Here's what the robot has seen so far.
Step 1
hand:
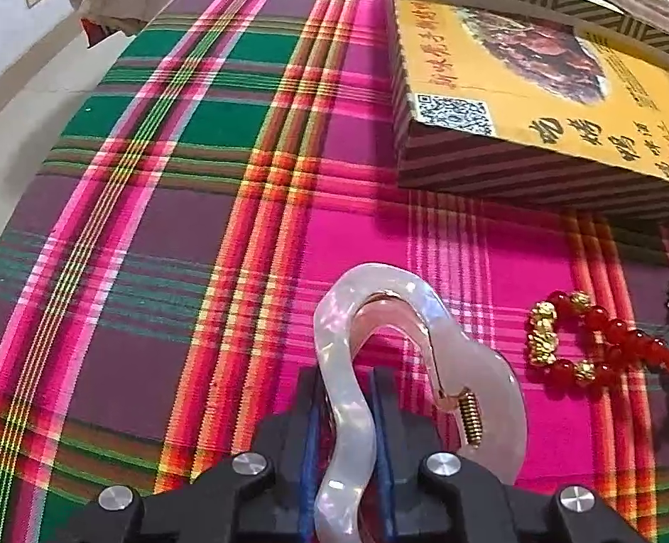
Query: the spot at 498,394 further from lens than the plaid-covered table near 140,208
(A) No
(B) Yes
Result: A
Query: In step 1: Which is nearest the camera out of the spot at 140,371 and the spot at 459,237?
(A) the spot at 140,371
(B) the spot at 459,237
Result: A
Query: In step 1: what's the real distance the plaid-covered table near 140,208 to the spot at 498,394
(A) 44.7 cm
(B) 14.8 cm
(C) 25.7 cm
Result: B
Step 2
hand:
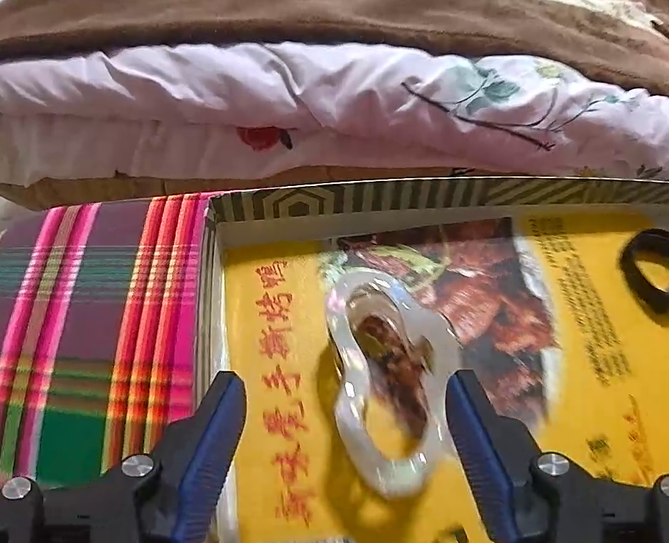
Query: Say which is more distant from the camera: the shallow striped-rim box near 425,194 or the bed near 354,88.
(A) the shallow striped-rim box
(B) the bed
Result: B
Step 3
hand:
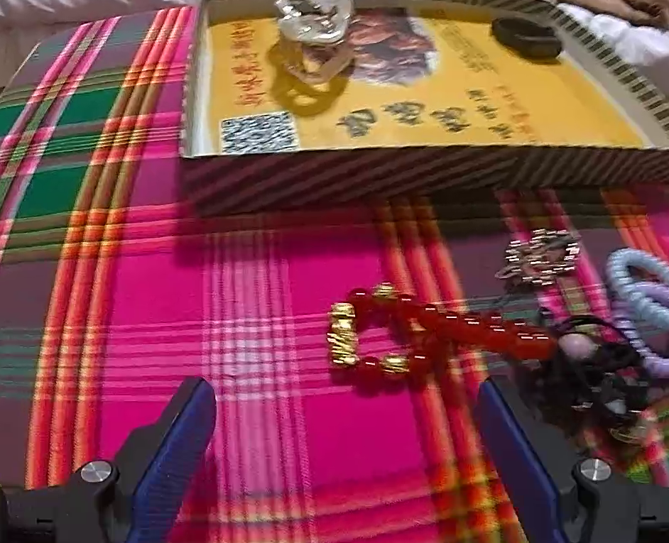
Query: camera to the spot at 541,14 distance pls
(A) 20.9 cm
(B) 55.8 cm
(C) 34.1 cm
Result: C
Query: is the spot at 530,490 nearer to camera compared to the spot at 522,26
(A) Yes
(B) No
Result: A
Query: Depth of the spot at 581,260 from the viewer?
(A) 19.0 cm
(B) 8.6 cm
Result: A
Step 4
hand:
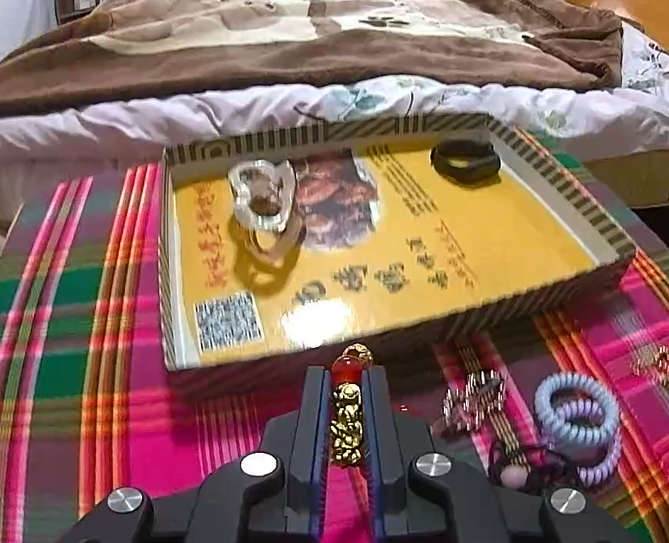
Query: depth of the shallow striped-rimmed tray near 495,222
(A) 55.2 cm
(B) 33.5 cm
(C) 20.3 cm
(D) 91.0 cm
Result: B
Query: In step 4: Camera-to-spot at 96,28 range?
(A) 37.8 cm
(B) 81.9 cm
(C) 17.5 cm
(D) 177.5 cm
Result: B
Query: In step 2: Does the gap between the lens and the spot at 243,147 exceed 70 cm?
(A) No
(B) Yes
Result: A
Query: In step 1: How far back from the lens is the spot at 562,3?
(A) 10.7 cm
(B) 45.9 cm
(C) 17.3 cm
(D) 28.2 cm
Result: D
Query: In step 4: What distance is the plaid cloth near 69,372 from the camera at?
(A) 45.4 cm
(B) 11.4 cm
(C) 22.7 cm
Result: C
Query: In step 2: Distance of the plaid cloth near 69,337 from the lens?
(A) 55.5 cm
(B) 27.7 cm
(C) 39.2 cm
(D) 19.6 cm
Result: D
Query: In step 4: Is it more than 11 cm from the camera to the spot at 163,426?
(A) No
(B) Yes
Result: B
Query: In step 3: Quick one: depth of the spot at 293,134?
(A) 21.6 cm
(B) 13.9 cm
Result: A
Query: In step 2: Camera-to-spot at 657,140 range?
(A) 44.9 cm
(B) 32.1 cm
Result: A
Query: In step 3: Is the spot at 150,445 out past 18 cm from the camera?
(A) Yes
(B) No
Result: B
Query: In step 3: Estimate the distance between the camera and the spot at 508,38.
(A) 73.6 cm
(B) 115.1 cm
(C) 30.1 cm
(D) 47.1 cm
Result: C
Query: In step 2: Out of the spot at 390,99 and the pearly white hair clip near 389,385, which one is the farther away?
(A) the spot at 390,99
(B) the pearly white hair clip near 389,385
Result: A
